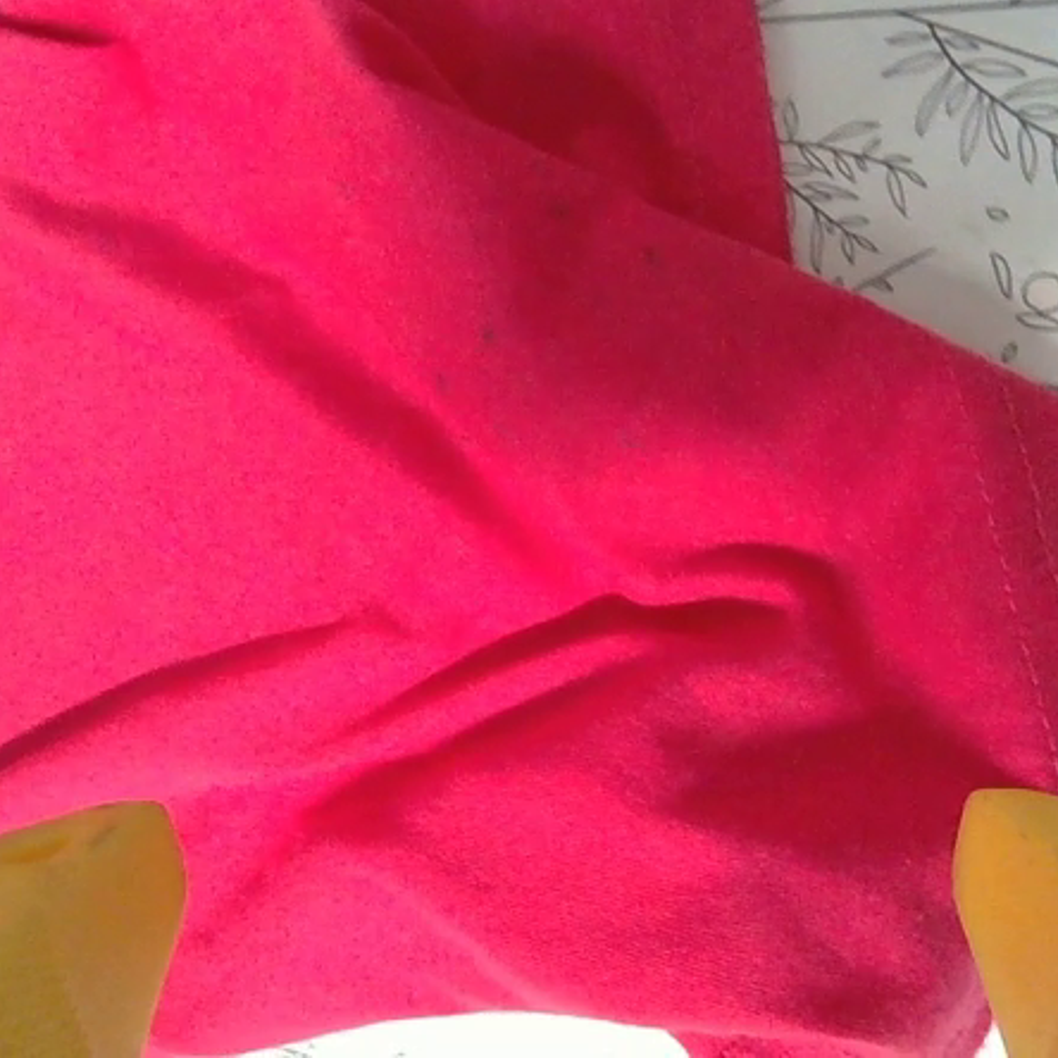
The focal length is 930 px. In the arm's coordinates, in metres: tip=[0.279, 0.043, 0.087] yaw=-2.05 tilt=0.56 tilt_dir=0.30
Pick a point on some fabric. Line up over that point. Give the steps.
Fabric: at (341, 439)
Where the gripper would land: (696, 710)
Offset right in the picture: about -0.075 m
Offset up in the picture: about 0.041 m
Picture right, in the arm's axes = (cos(yaw), sin(yaw)) = (cos(-2.05), sin(-2.05)) = (-0.461, -0.887)
Picture up, in the arm's axes = (-sin(yaw), cos(yaw)) = (0.887, -0.461)
Move = offset right * picture right + offset up * picture up = -0.075 * (-0.461, -0.887) + 0.041 * (0.887, -0.461) = (0.071, 0.048) m
New position = tip + move = (0.279, 0.043) + (0.071, 0.048) = (0.350, 0.091) m
Length of the move = sqrt(0.071^2 + 0.048^2) = 0.086 m
Lined up to begin with (within 0.02 m)? 0.086 >= 0.02, so no
